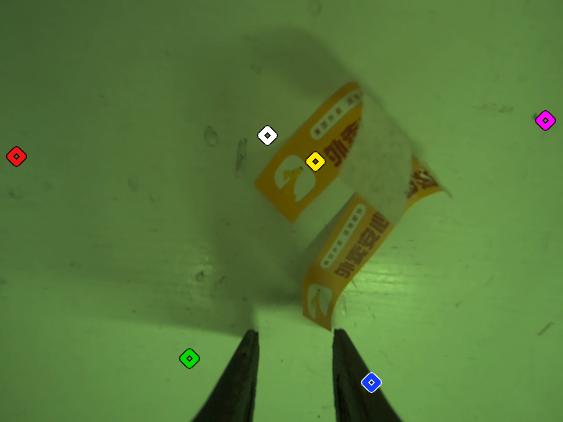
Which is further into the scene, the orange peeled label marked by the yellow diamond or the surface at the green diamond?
The surface at the green diamond.
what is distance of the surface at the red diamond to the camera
2.9 inches.
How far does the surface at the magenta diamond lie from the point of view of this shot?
2.9 inches.
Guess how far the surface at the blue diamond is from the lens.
2.7 inches.
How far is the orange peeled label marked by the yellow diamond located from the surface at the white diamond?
0.7 inches.
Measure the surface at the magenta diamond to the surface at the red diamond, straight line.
6.6 inches.
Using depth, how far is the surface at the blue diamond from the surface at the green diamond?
3.0 inches.
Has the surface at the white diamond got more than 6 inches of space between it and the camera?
No.
